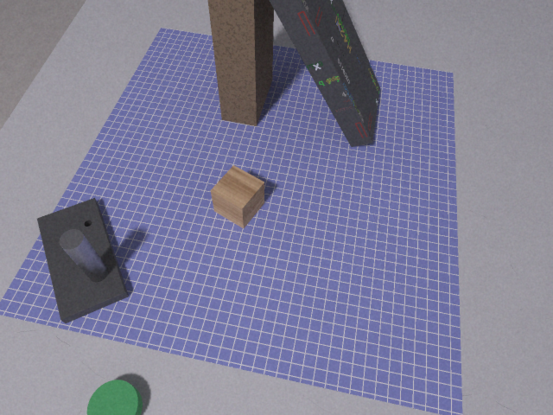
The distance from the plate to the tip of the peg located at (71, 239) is 58 mm.
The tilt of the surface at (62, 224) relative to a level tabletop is 0°.
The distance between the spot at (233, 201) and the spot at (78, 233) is 124 mm.
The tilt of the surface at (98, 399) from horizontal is 0°.
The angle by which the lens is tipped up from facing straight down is 33°.
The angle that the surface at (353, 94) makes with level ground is 59°.
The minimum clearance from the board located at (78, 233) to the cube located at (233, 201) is 95 mm.
